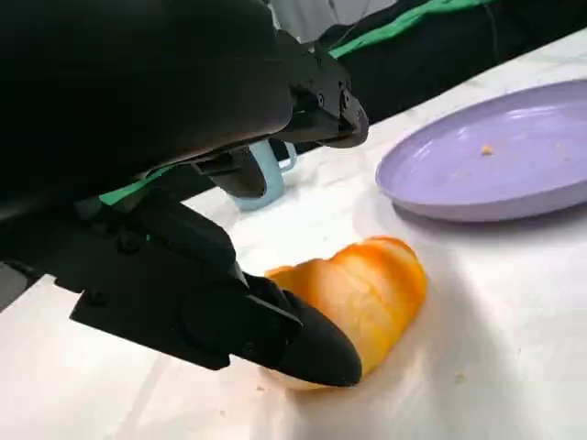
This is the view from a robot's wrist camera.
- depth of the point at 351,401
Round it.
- 6 inches
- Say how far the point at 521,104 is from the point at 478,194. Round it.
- 5 inches
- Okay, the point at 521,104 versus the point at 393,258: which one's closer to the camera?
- the point at 393,258
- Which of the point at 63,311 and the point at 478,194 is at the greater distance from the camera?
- the point at 63,311
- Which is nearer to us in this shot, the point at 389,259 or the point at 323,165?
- the point at 389,259
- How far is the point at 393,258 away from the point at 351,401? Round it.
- 3 inches
